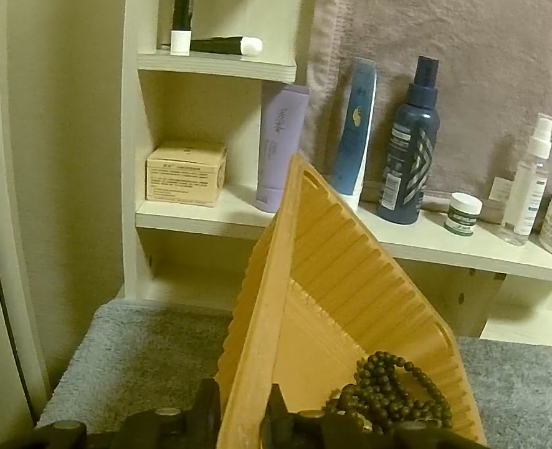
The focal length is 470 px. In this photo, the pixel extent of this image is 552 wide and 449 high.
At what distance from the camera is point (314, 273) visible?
32.8 centimetres

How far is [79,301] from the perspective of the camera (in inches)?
20.98

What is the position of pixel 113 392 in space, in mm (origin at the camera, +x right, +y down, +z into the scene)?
(-120, 123, 312)

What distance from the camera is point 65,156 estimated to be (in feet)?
1.507

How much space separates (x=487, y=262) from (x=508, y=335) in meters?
0.129

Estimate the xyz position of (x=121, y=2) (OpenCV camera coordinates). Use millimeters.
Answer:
(-144, -220, 397)

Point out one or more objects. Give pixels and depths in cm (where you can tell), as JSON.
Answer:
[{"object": "pink towel", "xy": [504, 40], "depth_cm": 38.7}, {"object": "orange ribbed tray", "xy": [336, 296], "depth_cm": 33.6}, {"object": "dark bead string", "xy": [386, 396]}, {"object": "white shelf", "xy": [442, 252], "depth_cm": 39.1}]

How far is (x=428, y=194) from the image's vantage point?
0.457 metres

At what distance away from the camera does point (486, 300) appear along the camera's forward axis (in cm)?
41.7

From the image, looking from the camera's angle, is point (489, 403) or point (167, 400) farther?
point (489, 403)

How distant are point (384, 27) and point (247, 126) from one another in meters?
0.162

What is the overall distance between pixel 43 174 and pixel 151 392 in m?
0.285

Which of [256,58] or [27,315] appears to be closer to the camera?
[256,58]

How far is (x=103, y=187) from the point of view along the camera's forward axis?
47.5cm

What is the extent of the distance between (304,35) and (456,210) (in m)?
0.214

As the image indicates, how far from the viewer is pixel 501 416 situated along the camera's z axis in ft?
1.107

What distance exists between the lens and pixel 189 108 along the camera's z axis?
43.6cm
